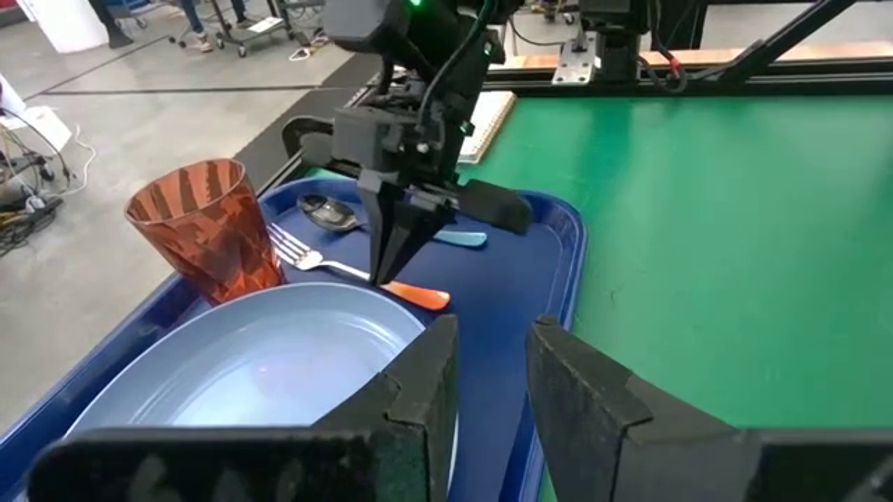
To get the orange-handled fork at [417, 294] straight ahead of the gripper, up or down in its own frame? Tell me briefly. Go down.
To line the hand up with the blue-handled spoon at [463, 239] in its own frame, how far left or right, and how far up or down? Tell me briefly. Move 0.2 centimetres to the right and 8.1 centimetres down.
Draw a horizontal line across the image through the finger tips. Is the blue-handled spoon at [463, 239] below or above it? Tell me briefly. In the image, the blue-handled spoon at [463, 239] is above the finger tips.
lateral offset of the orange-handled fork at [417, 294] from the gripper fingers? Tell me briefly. Probably 3.9 centimetres to the left.
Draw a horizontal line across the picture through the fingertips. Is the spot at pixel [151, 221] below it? No.
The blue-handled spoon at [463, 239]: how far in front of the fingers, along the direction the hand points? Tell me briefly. Approx. 32.7 centimetres.
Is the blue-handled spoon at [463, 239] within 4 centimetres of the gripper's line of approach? no
